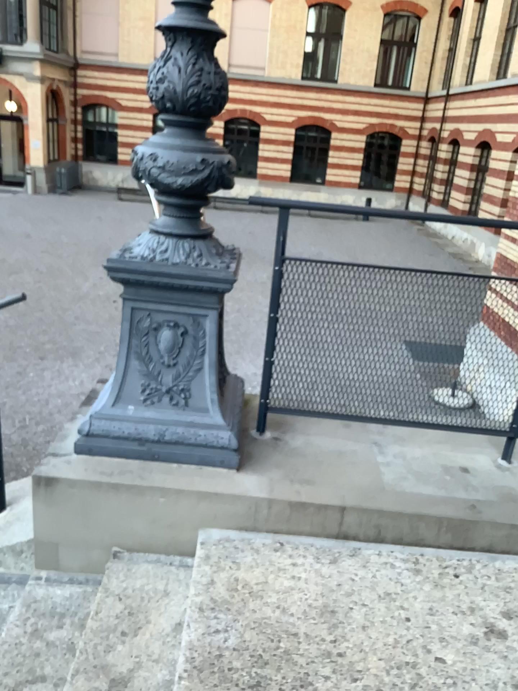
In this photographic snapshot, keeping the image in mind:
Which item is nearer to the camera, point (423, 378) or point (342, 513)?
point (342, 513)

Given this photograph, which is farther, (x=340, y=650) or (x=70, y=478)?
(x=70, y=478)

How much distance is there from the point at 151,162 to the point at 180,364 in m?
0.74

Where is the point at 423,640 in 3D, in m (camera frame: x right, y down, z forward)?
(0.51, 0.93, 1.78)

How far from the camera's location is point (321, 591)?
1931 mm

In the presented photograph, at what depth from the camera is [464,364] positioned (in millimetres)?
2400

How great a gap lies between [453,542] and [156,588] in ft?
3.62

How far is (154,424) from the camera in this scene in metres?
2.21

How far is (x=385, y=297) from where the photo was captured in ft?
7.56

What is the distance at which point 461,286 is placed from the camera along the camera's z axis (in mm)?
2287

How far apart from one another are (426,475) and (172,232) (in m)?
1.40

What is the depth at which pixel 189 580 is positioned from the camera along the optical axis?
6.84ft

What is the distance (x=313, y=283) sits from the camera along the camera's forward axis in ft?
7.50

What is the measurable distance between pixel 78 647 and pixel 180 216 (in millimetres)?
1472

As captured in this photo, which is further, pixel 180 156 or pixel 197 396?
pixel 197 396

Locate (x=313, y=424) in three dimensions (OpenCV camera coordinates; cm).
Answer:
(25, 39, 262)

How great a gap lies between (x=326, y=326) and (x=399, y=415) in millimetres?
516

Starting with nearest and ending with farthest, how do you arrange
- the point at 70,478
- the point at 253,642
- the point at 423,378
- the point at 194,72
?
the point at 253,642 → the point at 194,72 → the point at 70,478 → the point at 423,378

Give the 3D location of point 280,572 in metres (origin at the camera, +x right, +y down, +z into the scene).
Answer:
(0.08, 0.81, 2.00)

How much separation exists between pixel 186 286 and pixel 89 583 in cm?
119

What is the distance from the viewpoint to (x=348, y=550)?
6.98 feet

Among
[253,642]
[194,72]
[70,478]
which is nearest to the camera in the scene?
[253,642]

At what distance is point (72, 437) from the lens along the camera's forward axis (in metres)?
2.31
